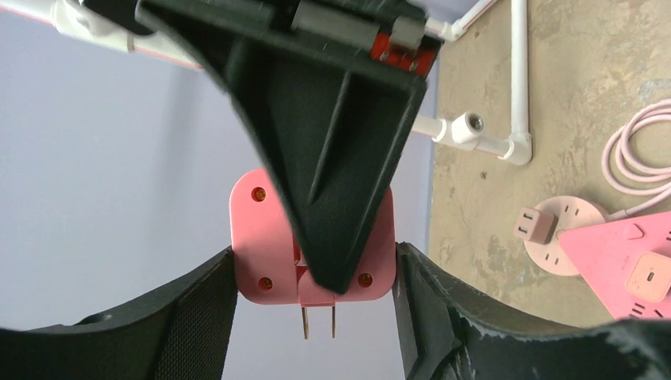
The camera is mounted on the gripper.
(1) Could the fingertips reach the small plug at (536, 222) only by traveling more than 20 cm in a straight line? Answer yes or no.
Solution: Yes
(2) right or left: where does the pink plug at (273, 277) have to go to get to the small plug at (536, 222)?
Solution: Right
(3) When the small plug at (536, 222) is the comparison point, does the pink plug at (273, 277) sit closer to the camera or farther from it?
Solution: Closer
